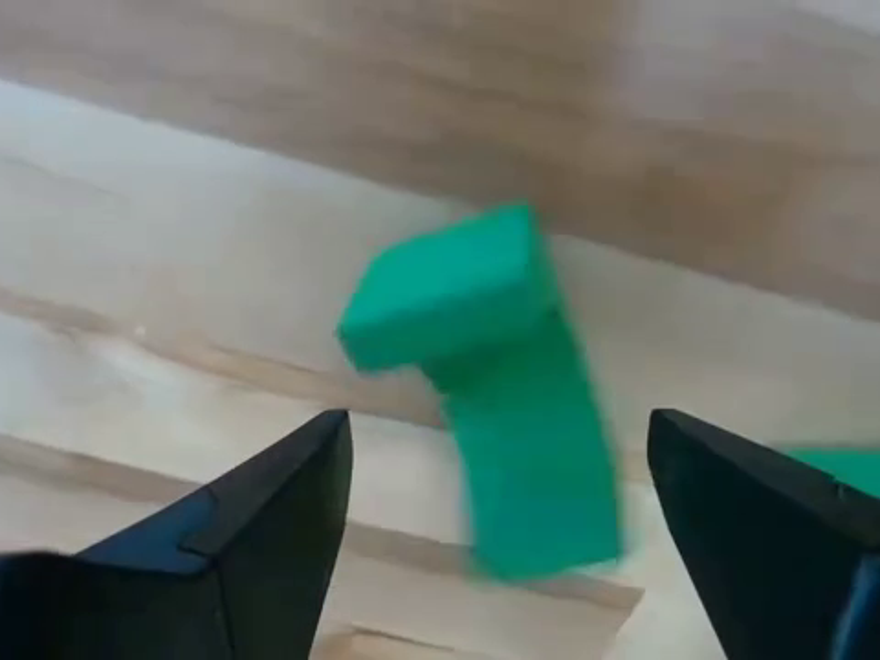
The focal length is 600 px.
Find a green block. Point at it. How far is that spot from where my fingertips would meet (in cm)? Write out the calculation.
Where the fingertips would meet: pixel (510, 433), depth ≈ 10.9 cm
Green block: pixel (453, 312), depth ≈ 9.3 cm
Forward = object depth - fingertip depth = 9.3 - 10.9 = -1.6 cm
Right of the fingertips ≈ -1.0 cm
Down from the fingertips ≈ -2.1 cm
Distance = sqrt(forward^2 + right^2 + down^2) = sqrt((-1.6)^2 + (-1.0)^2 + (-2.1)^2) = 2.8 cm
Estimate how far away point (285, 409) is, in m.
0.142
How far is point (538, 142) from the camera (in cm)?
10.5
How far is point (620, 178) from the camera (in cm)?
10.7
